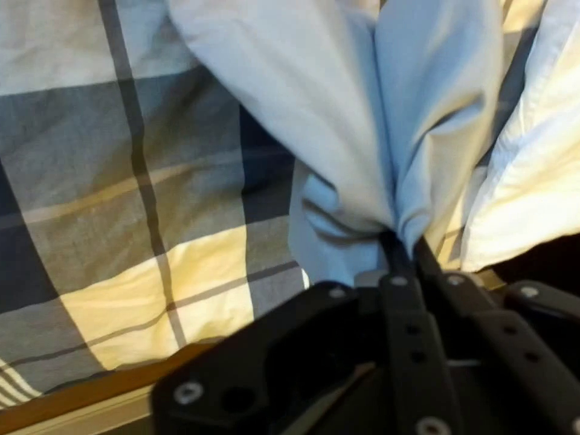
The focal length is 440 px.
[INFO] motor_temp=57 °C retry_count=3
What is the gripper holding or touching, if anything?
The gripper is pinching a bunched piece of light blue fabric.
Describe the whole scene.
A black gripper reaches in from the bottom of the view and gathers some pale blue cloth. Beneath it is checked fabric in grey, dark blue and cream, with more pale cloth at the right. A brown, wood-like edge runs along the lower left.
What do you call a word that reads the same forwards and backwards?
A palindrome
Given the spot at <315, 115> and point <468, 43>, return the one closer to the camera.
Point <468, 43>.
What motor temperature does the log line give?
The log line gives a motor temperature of 57 °C.
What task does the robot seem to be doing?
Handling bedding, perhaps making a bed
